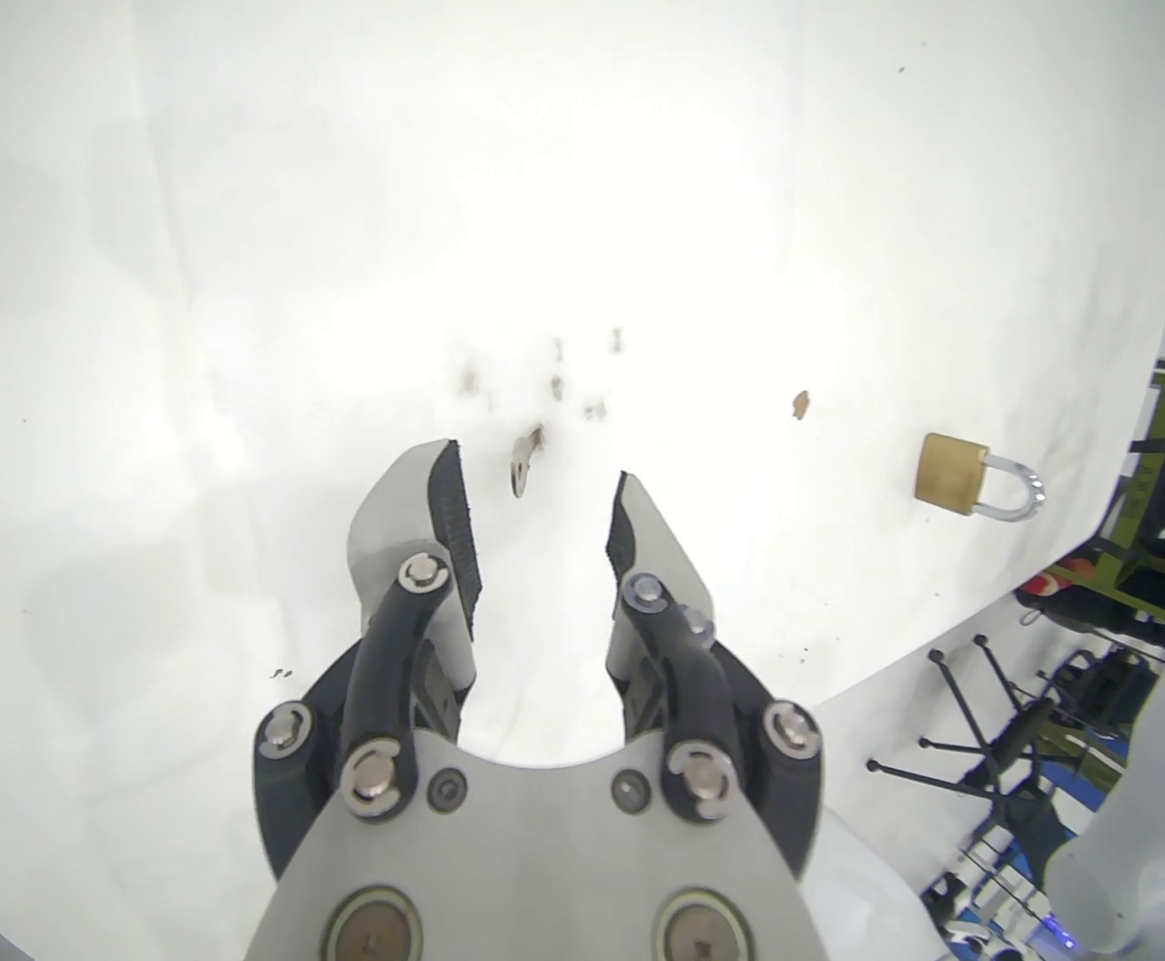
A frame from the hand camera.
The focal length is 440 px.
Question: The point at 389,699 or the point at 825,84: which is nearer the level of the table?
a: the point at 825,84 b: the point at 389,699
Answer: a

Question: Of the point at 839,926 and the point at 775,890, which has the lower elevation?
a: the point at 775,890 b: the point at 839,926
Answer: b

